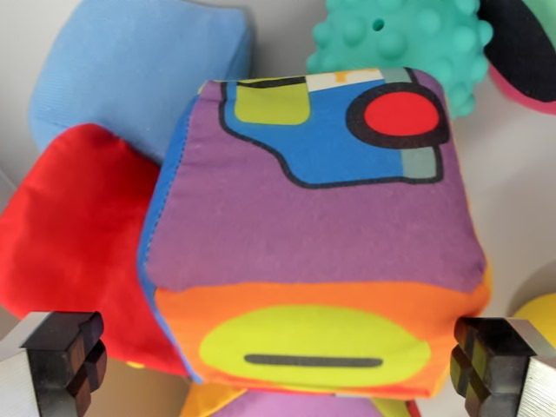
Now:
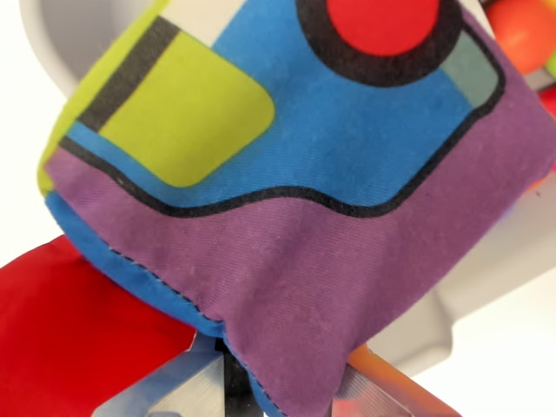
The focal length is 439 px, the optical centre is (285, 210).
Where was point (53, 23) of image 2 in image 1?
out of view
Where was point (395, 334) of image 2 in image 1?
out of view
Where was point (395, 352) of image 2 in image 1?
out of view
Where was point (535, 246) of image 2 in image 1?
out of view
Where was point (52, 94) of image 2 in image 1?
out of view
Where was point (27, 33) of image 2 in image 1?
out of view
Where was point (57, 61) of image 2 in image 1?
out of view
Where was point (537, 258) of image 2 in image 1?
out of view
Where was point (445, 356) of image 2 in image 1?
out of view
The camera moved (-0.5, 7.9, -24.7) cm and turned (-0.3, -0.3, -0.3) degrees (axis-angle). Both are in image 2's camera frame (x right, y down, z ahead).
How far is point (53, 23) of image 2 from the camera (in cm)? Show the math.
Match in image 1: out of view, so can't triangulate
Depth by eye ≈ 36.0 cm
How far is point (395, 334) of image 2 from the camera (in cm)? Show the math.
Match in image 1: out of view, so can't triangulate
Depth by eye ≈ 45.6 cm
